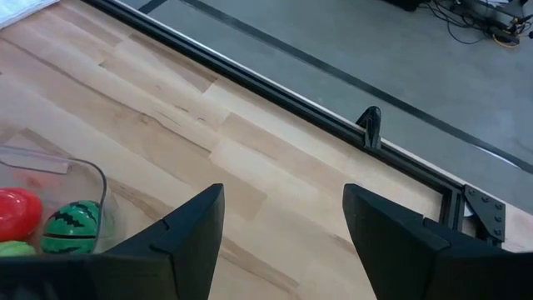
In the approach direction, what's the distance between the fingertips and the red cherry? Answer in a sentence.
It's 13.8 cm.

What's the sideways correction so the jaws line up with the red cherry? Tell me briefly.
25.8 cm to the left, approximately.

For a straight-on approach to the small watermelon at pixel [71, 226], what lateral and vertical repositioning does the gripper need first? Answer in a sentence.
I'd say 19.1 cm to the left and 10.0 cm down.

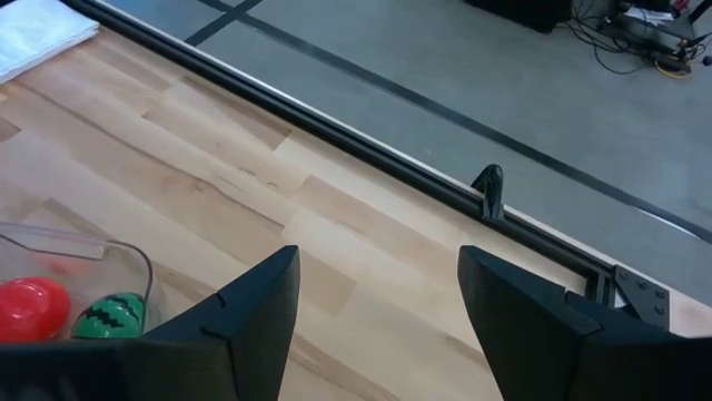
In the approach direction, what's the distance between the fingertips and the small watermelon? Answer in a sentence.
It's 12.1 cm.

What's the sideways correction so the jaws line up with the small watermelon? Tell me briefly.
19.0 cm to the left, approximately.

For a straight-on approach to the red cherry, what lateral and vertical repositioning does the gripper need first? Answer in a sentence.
I'd say 26.2 cm to the left and 12.1 cm down.

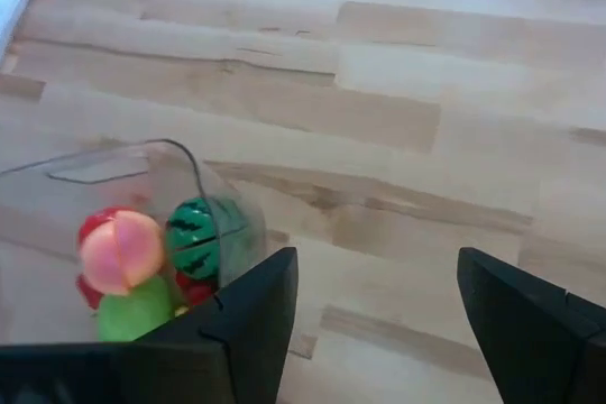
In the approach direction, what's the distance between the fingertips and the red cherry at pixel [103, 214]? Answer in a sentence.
It's 14.0 cm.

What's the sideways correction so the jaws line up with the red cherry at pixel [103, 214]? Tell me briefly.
18.7 cm to the left, approximately.

